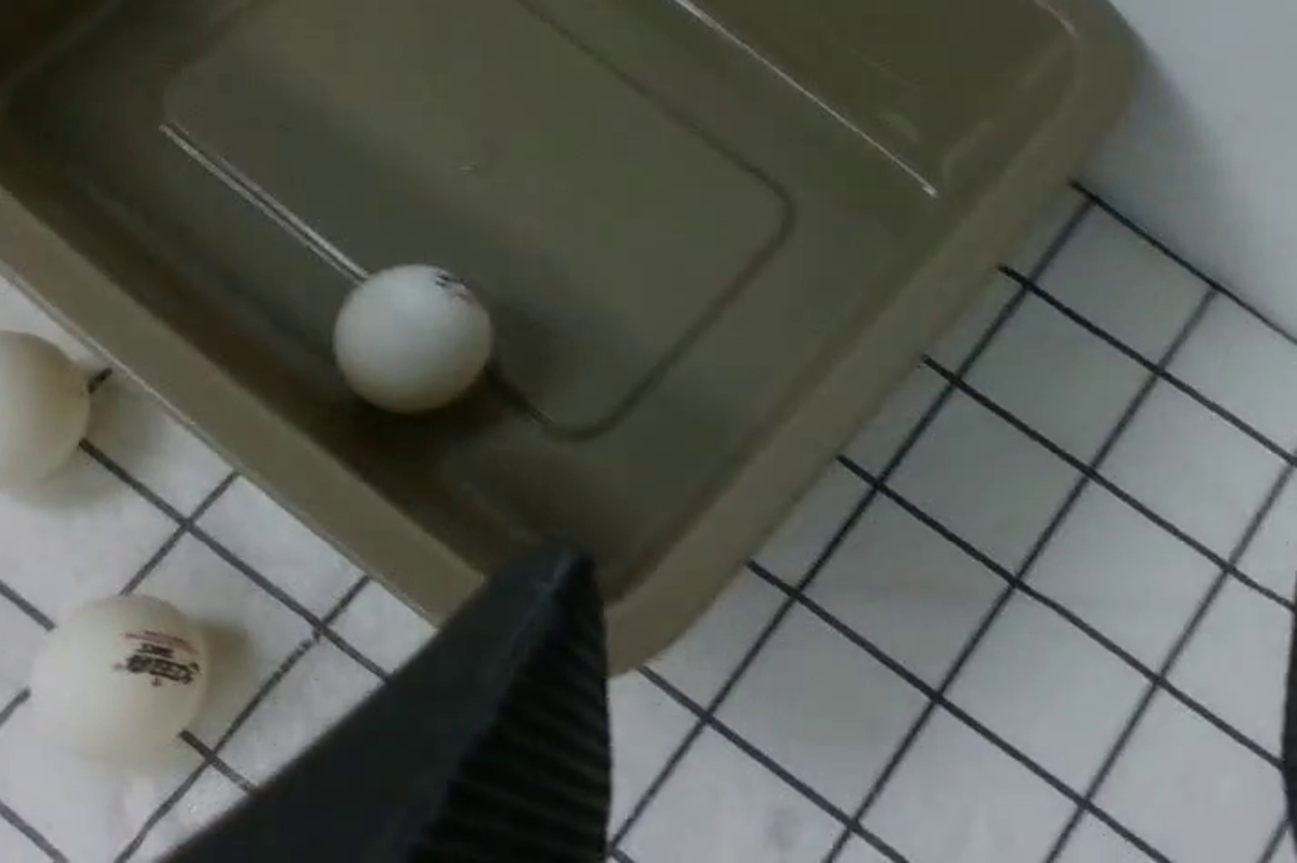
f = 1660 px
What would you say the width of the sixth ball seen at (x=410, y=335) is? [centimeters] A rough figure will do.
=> 4 cm
